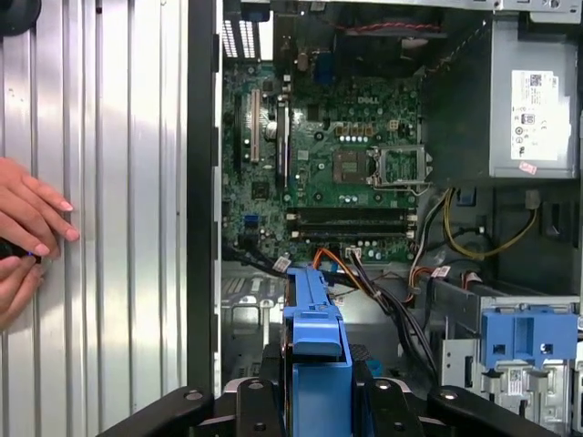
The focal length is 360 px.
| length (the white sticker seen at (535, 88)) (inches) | 3.1 |
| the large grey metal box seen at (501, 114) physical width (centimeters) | 15.7 |
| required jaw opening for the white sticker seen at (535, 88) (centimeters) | 4.1 |
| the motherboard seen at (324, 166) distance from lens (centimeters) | 44.9 |
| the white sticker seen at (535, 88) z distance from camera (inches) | 12.4 |
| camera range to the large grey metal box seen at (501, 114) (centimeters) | 31.4 |
